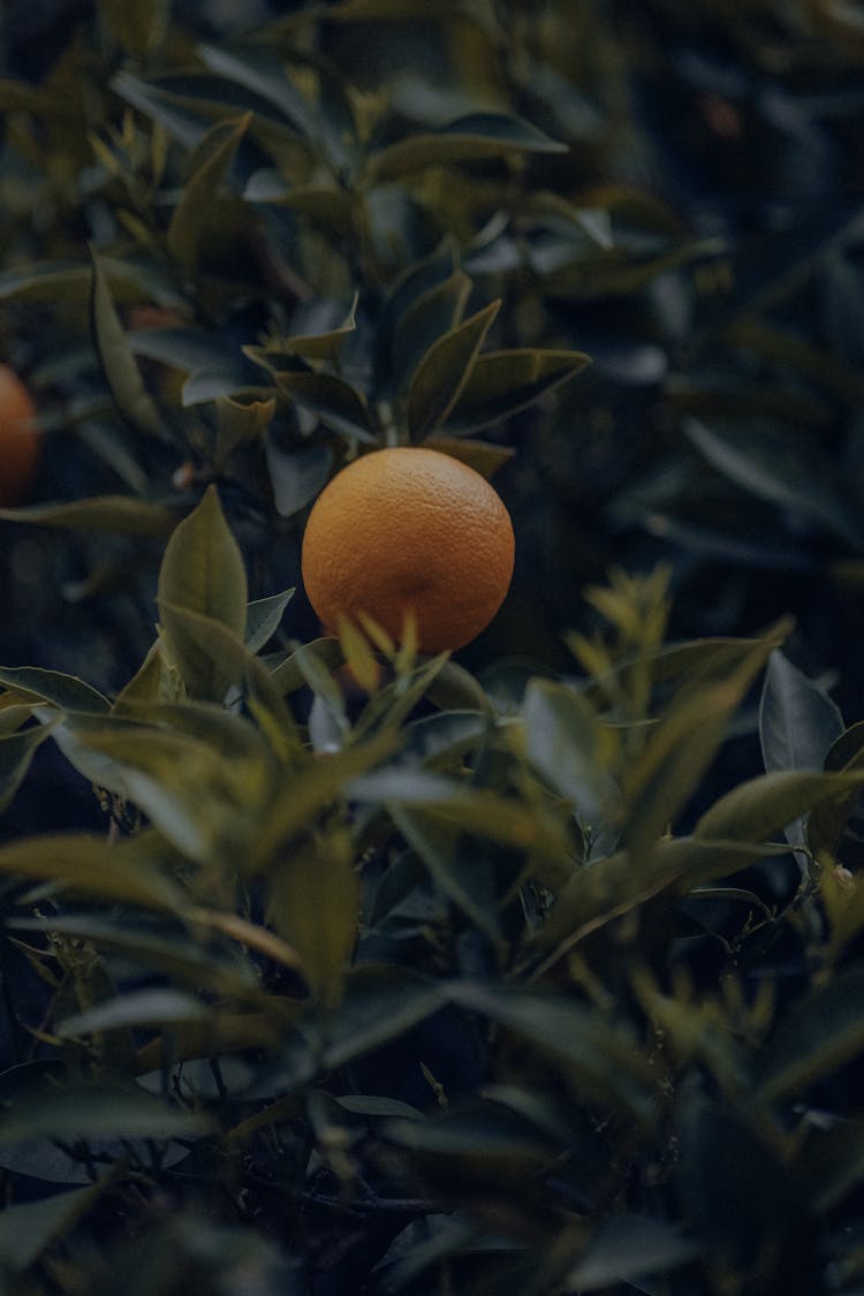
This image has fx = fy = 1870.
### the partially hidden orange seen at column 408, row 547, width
Approximately 72 mm.

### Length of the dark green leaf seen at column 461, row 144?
Approximately 81 mm.

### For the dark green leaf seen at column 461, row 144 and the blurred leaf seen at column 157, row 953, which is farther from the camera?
The dark green leaf.

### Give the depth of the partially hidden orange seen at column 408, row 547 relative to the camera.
Approximately 635 mm.

